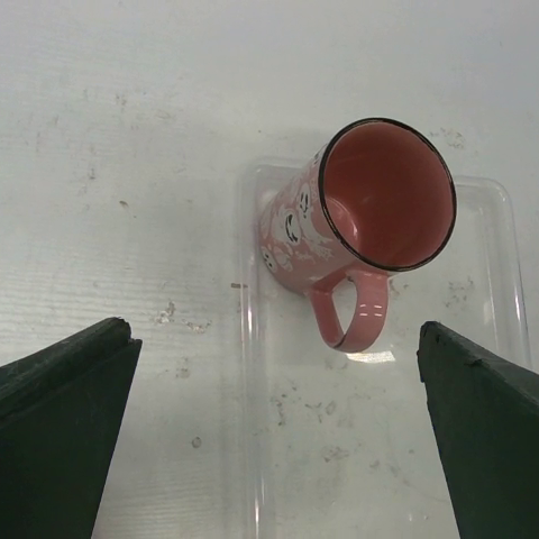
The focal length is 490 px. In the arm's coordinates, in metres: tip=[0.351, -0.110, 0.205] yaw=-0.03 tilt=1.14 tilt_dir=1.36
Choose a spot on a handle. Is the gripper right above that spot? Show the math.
Handle: pixel (371, 281)
Where the gripper would land: (179, 359)
Gap right in the picture ~ 0.082 m
Gap up in the picture ~ 0.039 m
Picture right, in the arm's axes = (cos(yaw), sin(yaw)) = (cos(-0.03), sin(-0.03)) = (1.000, -0.030)
Picture up, in the arm's axes = (-sin(yaw), cos(yaw)) = (0.030, 1.000)
Move = gap right * picture right + gap up * picture up = 0.082 * (1.000, -0.030) + 0.039 * (0.030, 1.000) = (0.083, 0.037) m
Goal = tip + move = (0.351, -0.110) + (0.083, 0.037) = (0.434, -0.073) m
Distance to move = sqrt(0.083**2 + 0.037**2) = 0.091 m
Lined up (within 0.02 m)? 0.091 >= 0.02, so no
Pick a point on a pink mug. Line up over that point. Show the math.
Pink mug: pixel (357, 221)
Where the gripper would land: (179, 359)
Gap right in the picture ~ 0.126 m
Gap up in the picture ~ 0.108 m
Picture right, in the arm's axes = (cos(yaw), sin(yaw)) = (cos(-0.03), sin(-0.03)) = (1.000, -0.030)
Picture up, in the arm's axes = (-sin(yaw), cos(yaw)) = (0.030, 1.000)
Move = gap right * picture right + gap up * picture up = 0.126 * (1.000, -0.030) + 0.108 * (0.030, 1.000) = (0.129, 0.104) m
Goal = tip + move = (0.351, -0.110) + (0.129, 0.104) = (0.480, -0.006) m
Distance to move = sqrt(0.129**2 + 0.104**2) = 0.166 m
Lined up before the move (within 0.02 m)? 0.166 >= 0.02, so no
